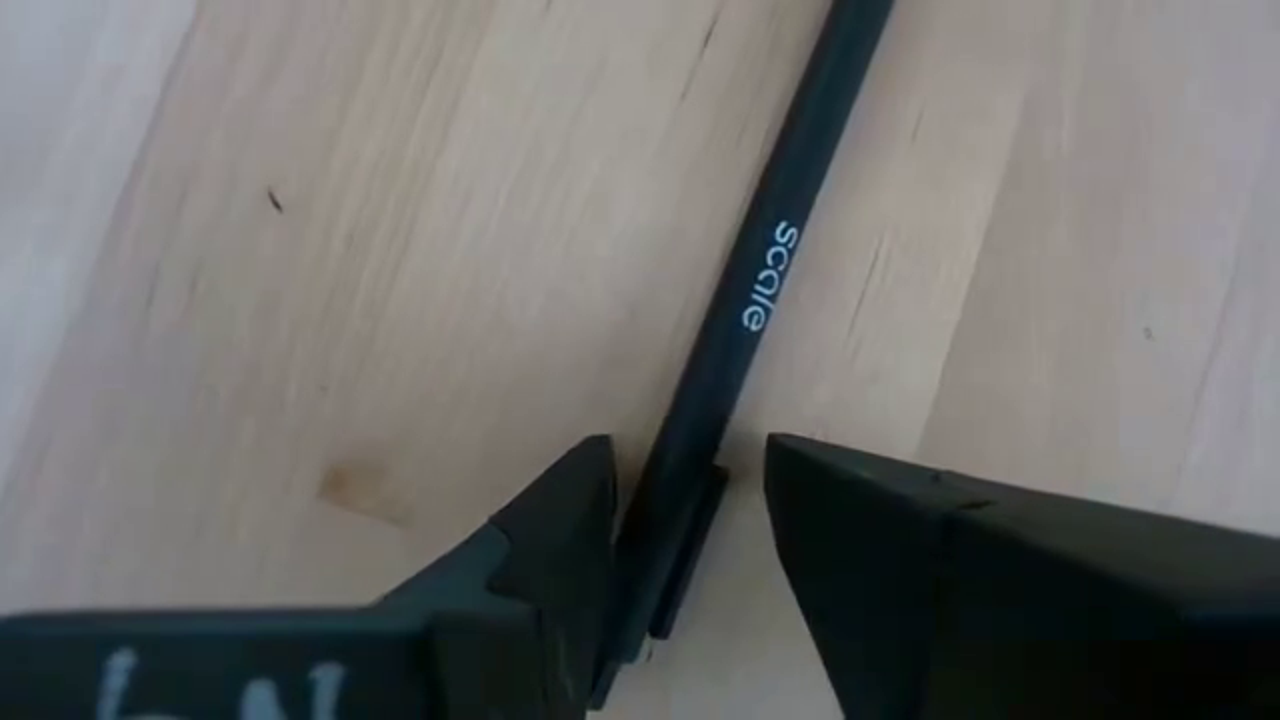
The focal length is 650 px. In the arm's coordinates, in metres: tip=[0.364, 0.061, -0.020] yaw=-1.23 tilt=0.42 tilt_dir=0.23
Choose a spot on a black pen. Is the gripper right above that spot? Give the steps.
Black pen: at (761, 301)
Spot straight below the gripper: (704, 468)
Gap right in the image ≈ 0.006 m
Gap up in the image ≈ 0.026 m
Image right, in the arm's axes = (cos(yaw), sin(yaw)) = (cos(-1.23), sin(-1.23)) = (0.334, -0.942)
Image up, in the arm's axes = (-sin(yaw), cos(yaw)) = (0.942, 0.334)
Move = gap right * image right + gap up * image up = 0.006 * (0.334, -0.942) + 0.026 * (0.942, 0.334) = (0.026, 0.003) m
New position = tip + move = (0.364, 0.061) + (0.026, 0.003) = (0.390, 0.064) m
Length of the move = sqrt(0.026^2 + 0.003^2) = 0.026 m
Lined up (within 0.02 m)? 0.026 >= 0.02, so no
